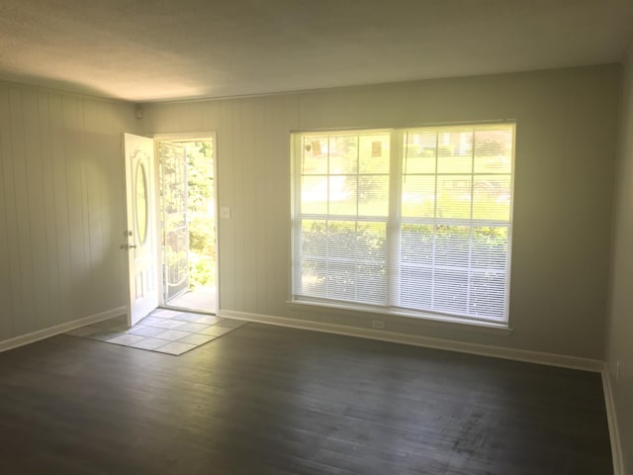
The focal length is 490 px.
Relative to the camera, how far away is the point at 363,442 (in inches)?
115

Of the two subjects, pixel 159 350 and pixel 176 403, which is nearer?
pixel 176 403

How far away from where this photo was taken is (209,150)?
31.6ft

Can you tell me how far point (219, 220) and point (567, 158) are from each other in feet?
11.6

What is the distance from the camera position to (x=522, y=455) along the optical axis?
2.80 meters

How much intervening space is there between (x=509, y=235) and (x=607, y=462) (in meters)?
1.99

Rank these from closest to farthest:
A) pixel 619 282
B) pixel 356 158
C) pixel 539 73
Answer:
pixel 619 282, pixel 539 73, pixel 356 158

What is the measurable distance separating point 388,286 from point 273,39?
8.63 feet

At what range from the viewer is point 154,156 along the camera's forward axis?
584 cm

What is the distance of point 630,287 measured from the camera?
2.57 m

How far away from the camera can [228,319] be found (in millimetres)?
5559

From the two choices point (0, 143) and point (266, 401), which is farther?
point (0, 143)

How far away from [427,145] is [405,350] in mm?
1898

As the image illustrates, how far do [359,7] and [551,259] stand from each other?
2.74 metres

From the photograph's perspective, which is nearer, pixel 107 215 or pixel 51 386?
pixel 51 386

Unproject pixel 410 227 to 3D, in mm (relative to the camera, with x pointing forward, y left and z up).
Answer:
(4652, -898, 99)

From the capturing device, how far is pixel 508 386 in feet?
12.2

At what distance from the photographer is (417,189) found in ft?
15.0

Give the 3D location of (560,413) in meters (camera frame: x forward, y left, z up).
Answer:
(3.30, -1.64, -1.18)

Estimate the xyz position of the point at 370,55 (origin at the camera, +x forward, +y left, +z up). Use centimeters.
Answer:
(353, -39, 131)

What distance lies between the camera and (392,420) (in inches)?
126

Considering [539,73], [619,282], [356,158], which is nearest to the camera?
[619,282]

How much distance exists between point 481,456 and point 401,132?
114 inches
